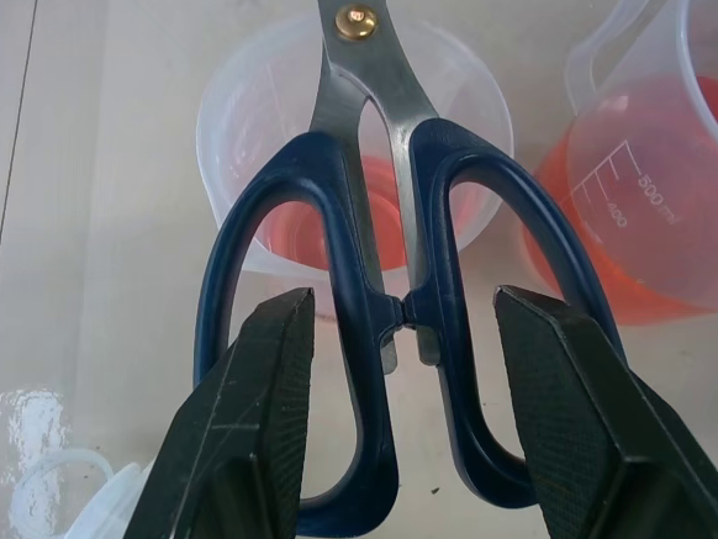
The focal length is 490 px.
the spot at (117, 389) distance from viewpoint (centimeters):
18.2
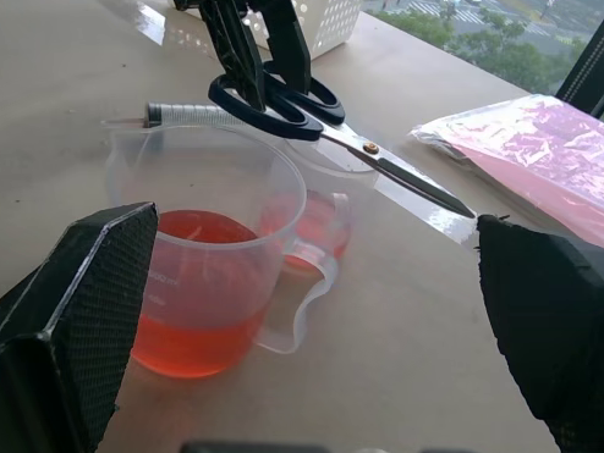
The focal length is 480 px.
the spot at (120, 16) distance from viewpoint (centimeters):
56.4
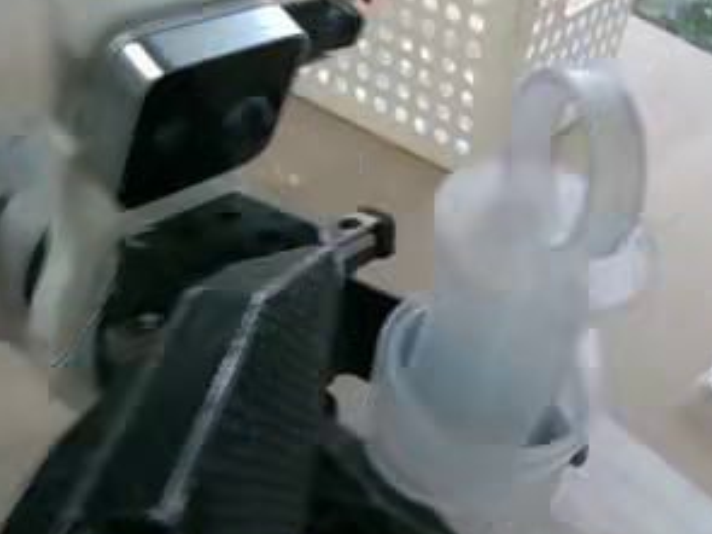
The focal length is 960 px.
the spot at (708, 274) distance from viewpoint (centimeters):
44.1
